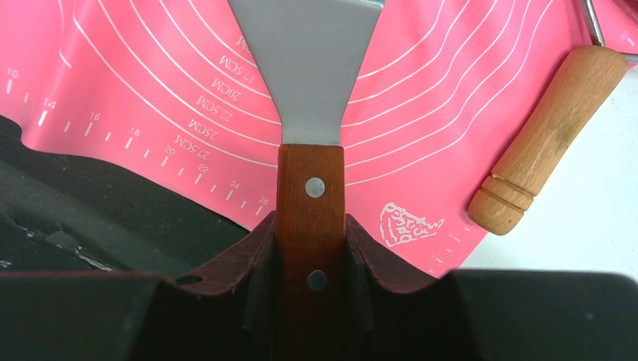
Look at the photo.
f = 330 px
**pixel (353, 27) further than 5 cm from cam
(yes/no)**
Yes.

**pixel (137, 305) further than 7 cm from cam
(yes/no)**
No.

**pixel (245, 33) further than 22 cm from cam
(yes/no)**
No.

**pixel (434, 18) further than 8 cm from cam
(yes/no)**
Yes.

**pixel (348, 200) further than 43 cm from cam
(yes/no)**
No.

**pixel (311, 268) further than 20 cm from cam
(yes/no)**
No.

